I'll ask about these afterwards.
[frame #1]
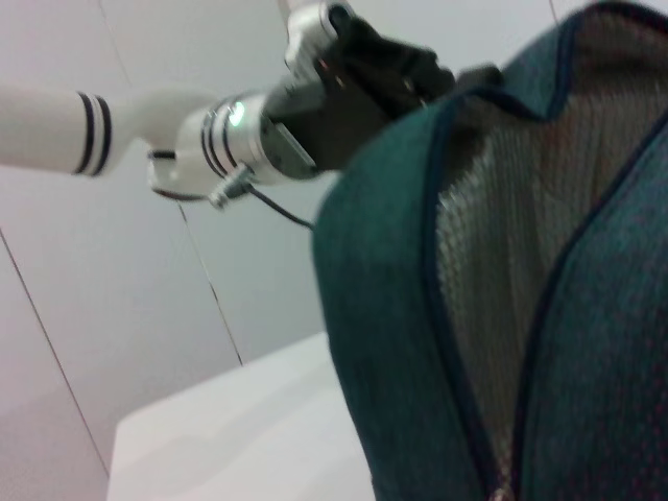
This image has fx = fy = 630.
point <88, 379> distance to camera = 1.3 metres
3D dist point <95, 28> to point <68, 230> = 0.4 metres
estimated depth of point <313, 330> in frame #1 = 1.4 metres
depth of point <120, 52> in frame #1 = 1.2 metres
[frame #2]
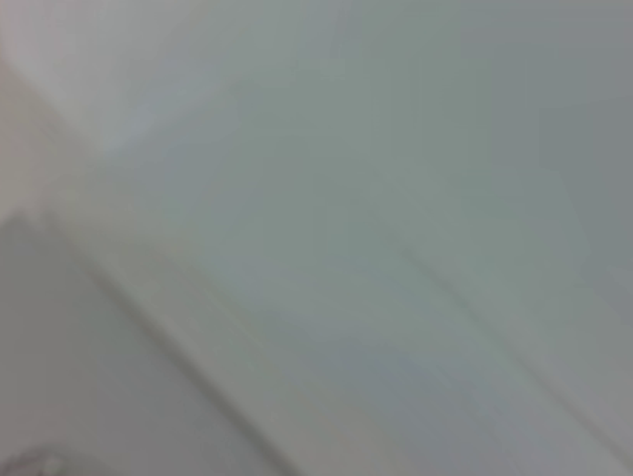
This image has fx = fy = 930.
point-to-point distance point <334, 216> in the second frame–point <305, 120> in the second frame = 0.1 metres
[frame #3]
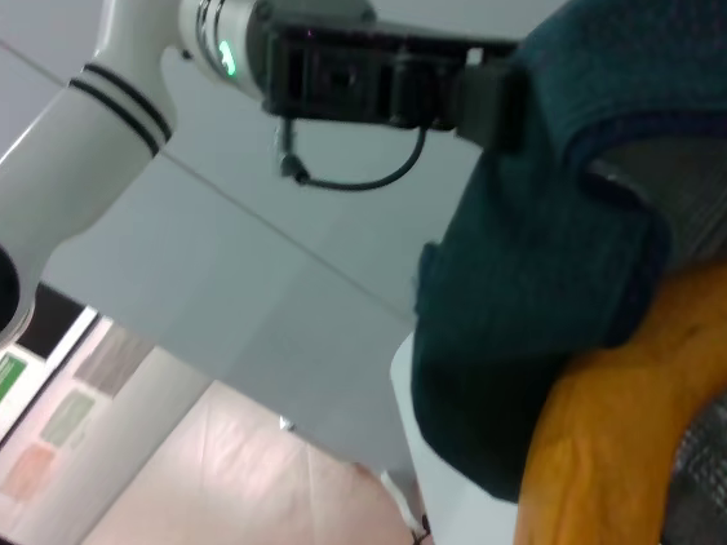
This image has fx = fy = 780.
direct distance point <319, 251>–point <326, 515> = 1.0 metres
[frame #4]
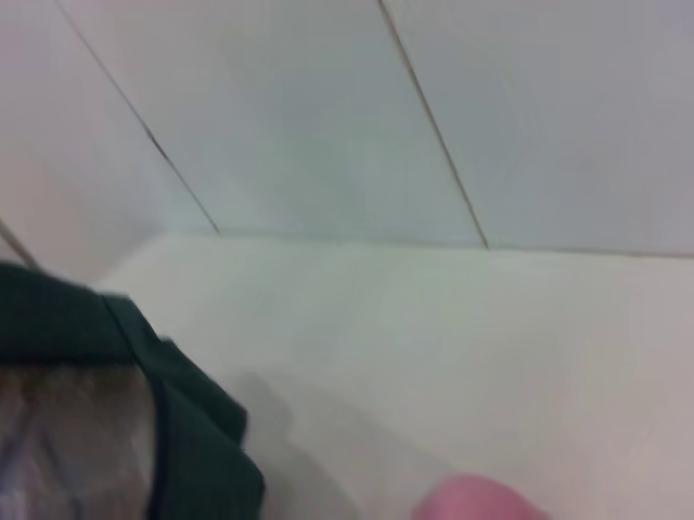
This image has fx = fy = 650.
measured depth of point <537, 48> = 0.4 metres
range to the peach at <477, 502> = 0.3 metres
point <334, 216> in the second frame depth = 0.8 metres
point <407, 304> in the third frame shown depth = 1.5 metres
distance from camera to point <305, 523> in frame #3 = 2.2 metres
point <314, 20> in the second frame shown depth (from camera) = 0.6 metres
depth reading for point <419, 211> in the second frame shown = 0.7 metres
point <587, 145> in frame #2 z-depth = 0.5 metres
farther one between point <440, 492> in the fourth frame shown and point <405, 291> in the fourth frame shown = point <405, 291> in the fourth frame shown
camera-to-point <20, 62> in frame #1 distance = 1.2 metres
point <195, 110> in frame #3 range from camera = 1.3 metres
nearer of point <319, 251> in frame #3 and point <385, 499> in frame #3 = point <319, 251> in frame #3
